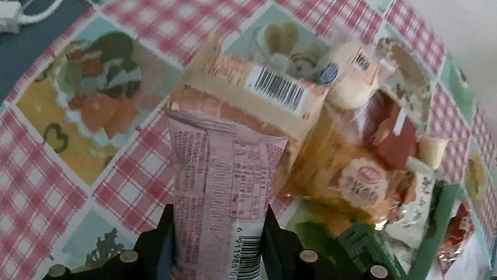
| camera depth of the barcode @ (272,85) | 14 cm |
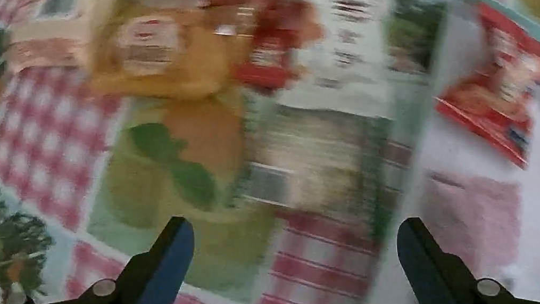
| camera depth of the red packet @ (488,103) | 16 cm |
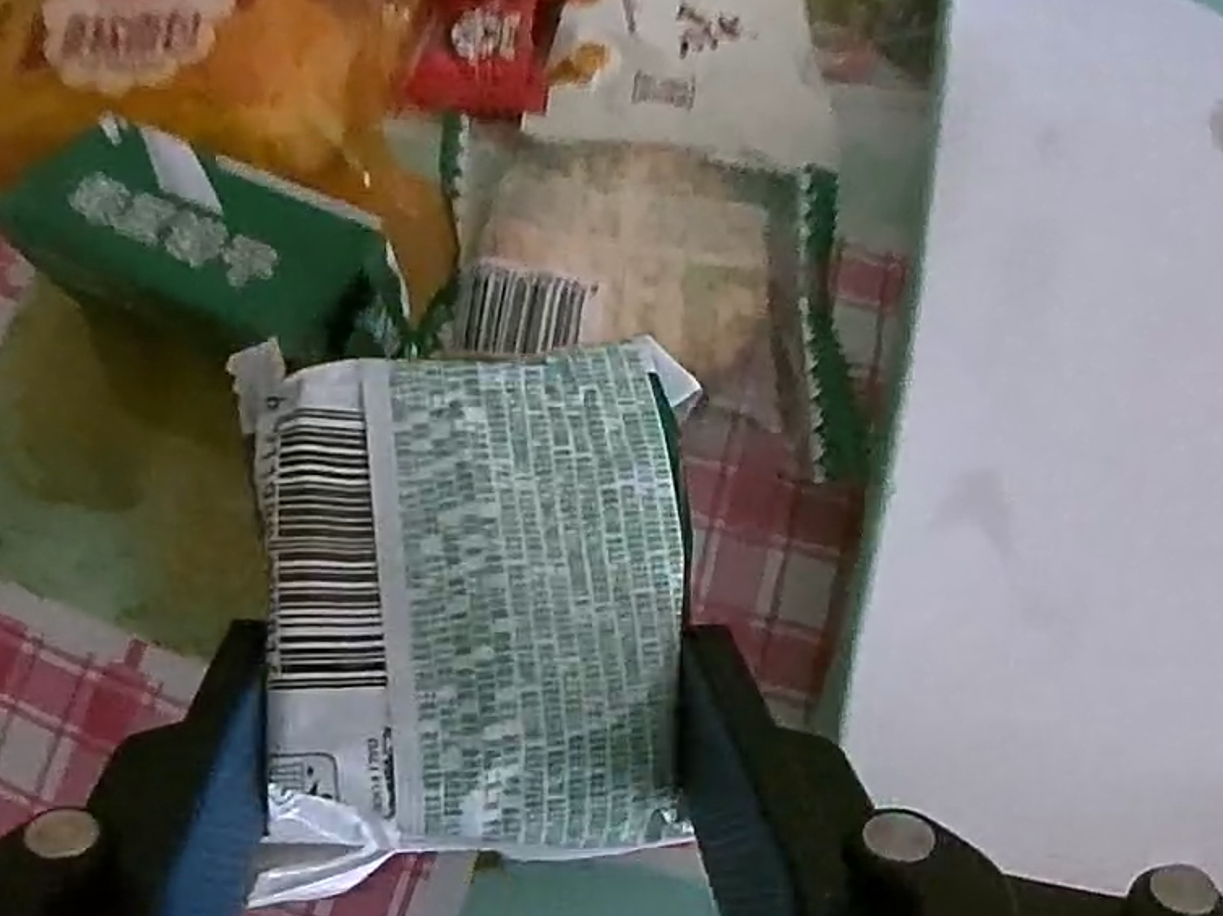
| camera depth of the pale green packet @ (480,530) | 11 cm |
